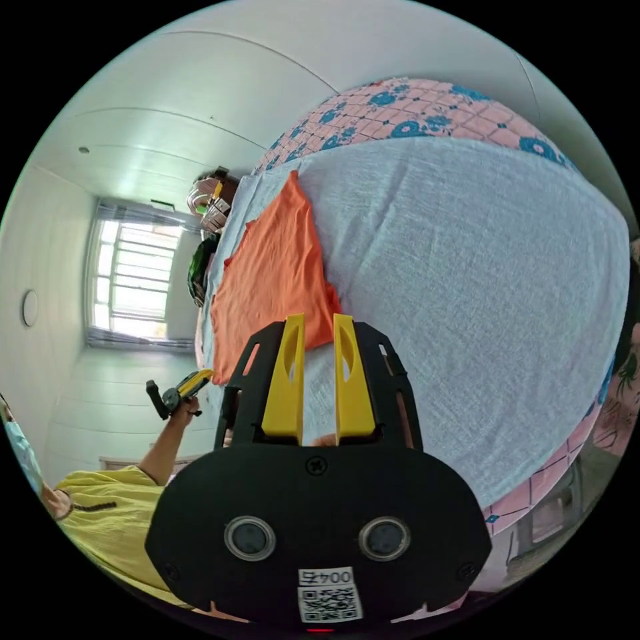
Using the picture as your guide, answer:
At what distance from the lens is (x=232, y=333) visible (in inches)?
17.36

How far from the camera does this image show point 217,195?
36.59 inches

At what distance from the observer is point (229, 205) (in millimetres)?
993

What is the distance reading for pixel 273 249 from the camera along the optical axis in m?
0.326

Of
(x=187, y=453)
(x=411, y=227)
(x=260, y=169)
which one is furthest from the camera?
(x=187, y=453)

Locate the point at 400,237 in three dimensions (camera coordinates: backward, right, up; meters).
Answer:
(-0.153, 0.076, 0.082)

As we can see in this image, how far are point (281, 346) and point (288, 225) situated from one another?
273 millimetres

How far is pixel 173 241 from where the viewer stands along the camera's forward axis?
2.048 m

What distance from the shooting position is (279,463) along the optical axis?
1.77 inches

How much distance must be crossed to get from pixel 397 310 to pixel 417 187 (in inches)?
4.97

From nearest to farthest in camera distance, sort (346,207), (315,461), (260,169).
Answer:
1. (315,461)
2. (346,207)
3. (260,169)

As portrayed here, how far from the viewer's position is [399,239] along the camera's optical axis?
0.506 ft

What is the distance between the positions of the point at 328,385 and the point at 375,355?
131 millimetres

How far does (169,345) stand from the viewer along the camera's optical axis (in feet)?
8.157

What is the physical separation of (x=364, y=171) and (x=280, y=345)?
0.242 meters

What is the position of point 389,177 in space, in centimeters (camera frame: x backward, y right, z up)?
(-16.2, 7.8, 16.5)

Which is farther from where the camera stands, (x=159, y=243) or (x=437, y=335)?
(x=159, y=243)

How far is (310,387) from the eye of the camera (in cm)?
22.6

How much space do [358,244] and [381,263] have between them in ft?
0.133

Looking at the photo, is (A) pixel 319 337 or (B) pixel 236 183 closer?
(A) pixel 319 337

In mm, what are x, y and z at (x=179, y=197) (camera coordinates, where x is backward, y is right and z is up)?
(-1318, -1448, 1316)

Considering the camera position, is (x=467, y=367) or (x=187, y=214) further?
(x=187, y=214)

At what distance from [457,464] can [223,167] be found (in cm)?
143.0
